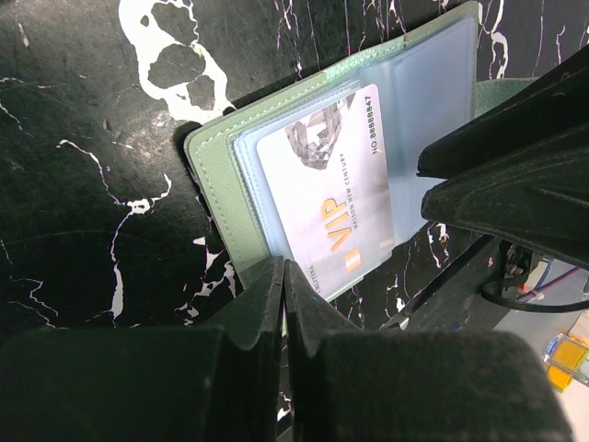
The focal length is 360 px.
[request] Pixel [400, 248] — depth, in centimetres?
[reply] 21.1 centimetres.
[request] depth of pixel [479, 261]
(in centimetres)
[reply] 30.0 centimetres.
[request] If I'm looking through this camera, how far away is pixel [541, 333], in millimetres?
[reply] 533 millimetres.
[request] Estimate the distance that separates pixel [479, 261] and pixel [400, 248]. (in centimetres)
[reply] 13.1 centimetres.
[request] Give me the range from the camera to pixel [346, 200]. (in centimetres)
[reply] 15.6 centimetres.
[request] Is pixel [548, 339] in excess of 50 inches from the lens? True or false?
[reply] False.
